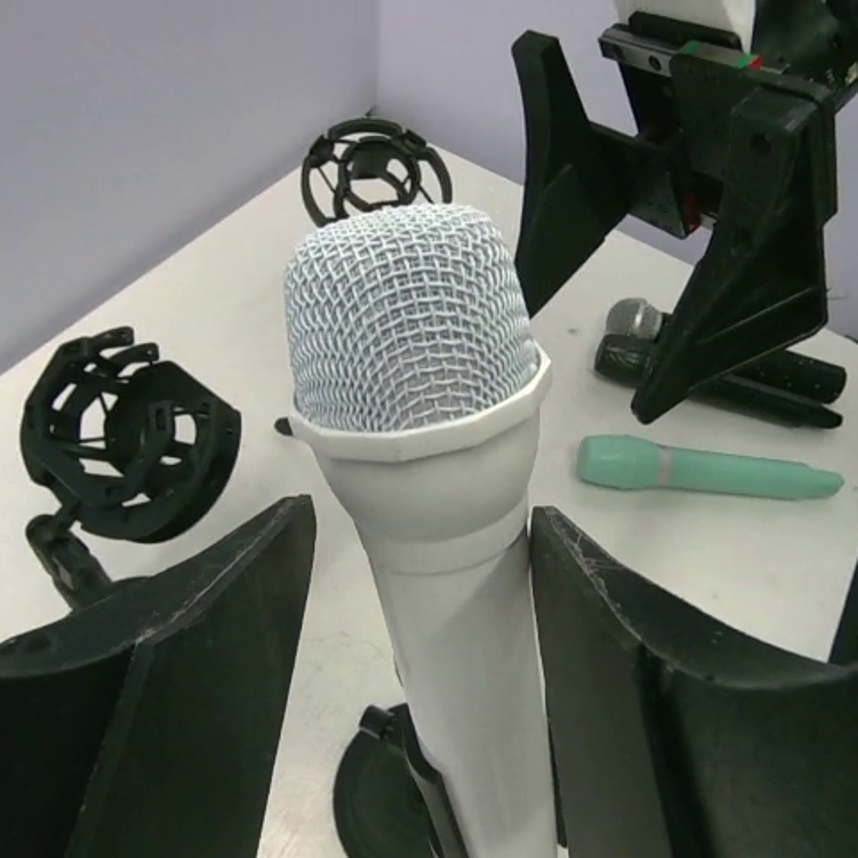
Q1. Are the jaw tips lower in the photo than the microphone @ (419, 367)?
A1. yes

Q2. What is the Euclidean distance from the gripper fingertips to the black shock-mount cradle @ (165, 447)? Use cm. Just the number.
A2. 20.4

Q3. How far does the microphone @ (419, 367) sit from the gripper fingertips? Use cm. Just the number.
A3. 4.4

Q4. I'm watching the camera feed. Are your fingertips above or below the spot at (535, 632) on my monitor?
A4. above

